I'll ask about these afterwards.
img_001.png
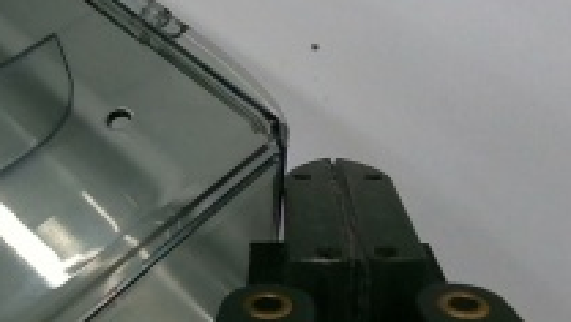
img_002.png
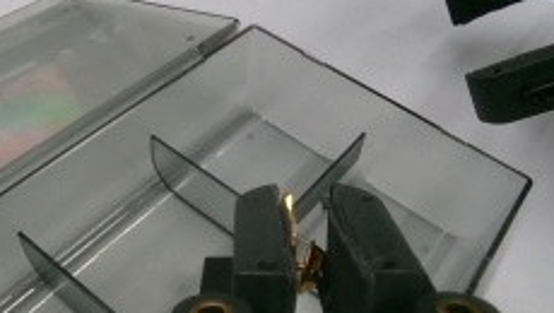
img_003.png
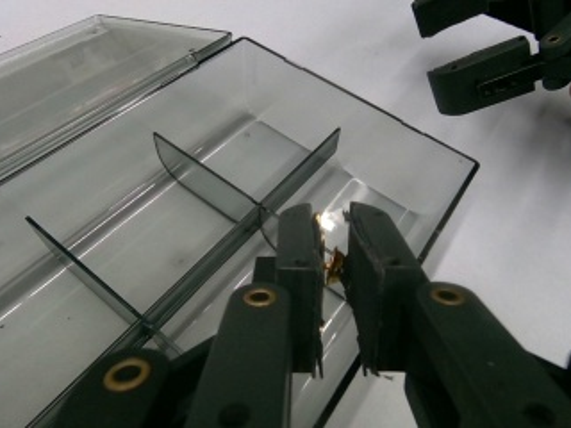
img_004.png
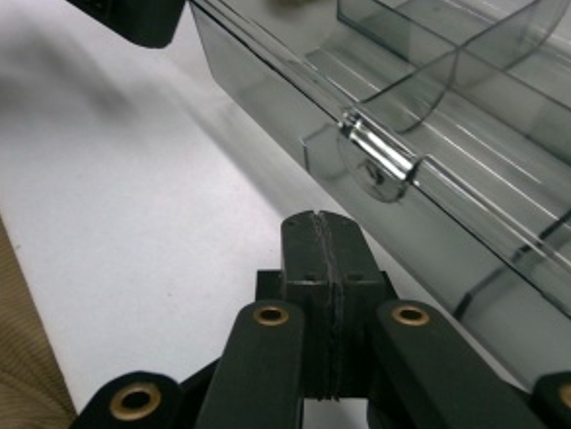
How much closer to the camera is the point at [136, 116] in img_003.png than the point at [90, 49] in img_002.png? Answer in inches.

2.2

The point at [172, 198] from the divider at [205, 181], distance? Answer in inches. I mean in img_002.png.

1.0

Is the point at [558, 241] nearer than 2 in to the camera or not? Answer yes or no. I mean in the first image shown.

No

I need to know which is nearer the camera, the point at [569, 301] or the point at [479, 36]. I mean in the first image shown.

point at [569, 301]

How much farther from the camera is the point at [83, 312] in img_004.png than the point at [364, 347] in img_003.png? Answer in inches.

1.7

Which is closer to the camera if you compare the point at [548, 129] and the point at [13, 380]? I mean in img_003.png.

point at [13, 380]

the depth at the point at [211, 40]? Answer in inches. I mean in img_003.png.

10.1

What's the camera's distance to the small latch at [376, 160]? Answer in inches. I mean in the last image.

3.8

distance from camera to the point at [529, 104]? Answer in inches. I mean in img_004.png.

6.0

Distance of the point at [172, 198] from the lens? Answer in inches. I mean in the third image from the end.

8.2

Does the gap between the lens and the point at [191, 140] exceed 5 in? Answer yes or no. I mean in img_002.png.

Yes

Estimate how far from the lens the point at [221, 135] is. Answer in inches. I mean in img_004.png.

6.4

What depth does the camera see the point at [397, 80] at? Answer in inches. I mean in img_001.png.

5.9

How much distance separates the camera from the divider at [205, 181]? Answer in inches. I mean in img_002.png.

7.4

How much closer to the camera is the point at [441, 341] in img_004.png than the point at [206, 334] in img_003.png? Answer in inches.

3.3

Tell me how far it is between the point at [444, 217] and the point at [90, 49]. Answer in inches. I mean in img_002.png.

7.3

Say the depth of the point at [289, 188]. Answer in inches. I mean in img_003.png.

6.8

